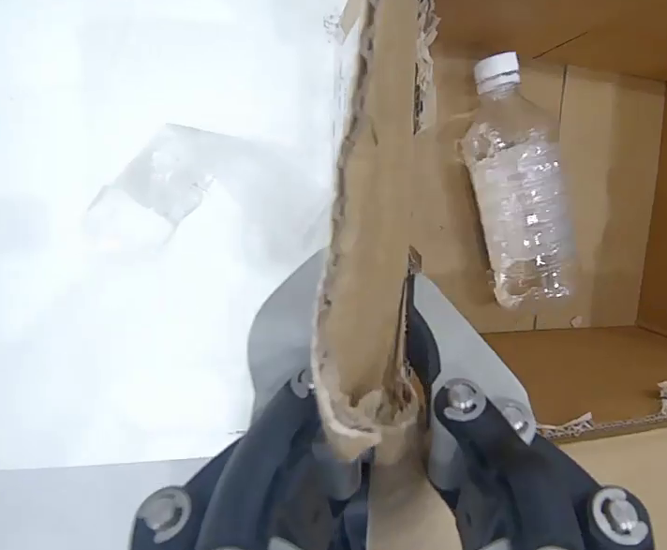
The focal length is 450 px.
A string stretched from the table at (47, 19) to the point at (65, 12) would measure 1.1 cm.
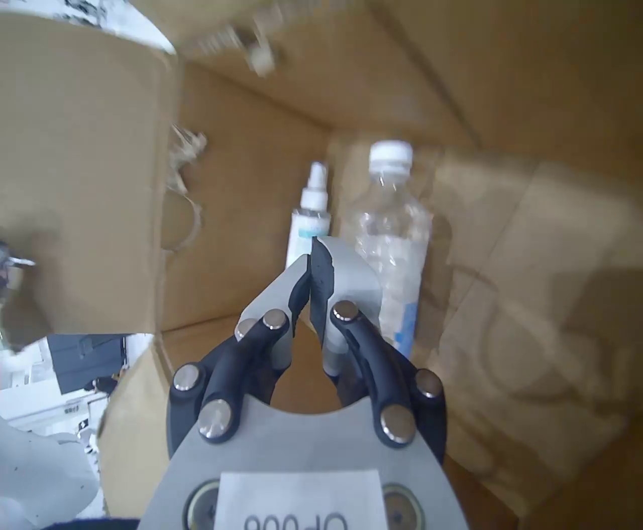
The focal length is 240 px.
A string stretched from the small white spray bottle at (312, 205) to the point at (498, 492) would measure 27.2 cm.
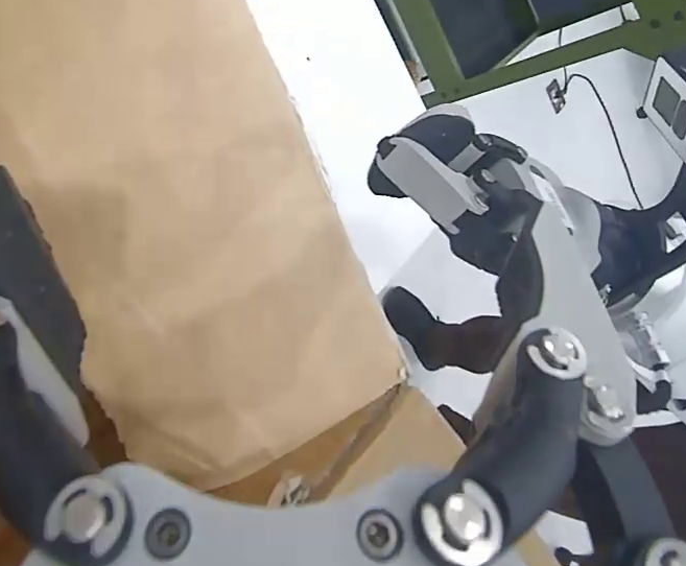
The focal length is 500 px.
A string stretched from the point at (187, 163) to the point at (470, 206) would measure 13.1 cm.
